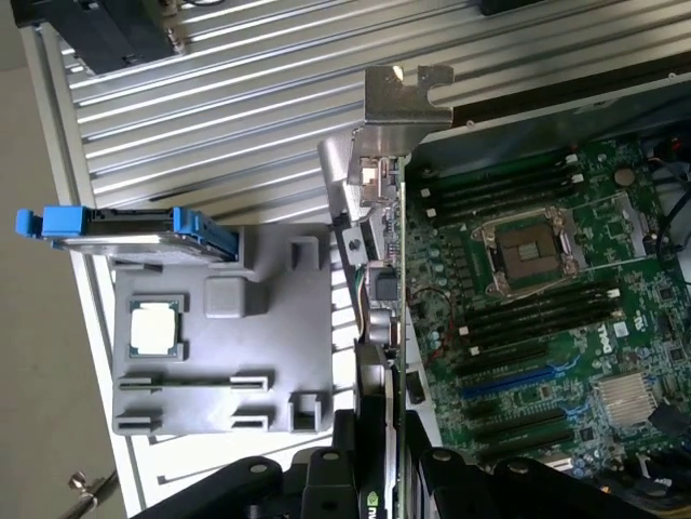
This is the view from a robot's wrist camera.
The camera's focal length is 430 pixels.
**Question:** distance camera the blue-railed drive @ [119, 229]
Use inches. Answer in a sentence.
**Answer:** It's about 11.2 in away.

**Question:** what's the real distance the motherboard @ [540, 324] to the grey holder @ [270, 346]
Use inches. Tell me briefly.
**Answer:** Best guess: 10.4 in.

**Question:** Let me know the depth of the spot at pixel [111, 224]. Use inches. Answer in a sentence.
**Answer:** The depth is 11.2 in.

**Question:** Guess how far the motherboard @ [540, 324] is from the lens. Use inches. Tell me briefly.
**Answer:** Close to 16.1 in.

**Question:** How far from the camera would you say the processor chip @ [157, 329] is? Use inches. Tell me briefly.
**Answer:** Looks like 16.2 in.

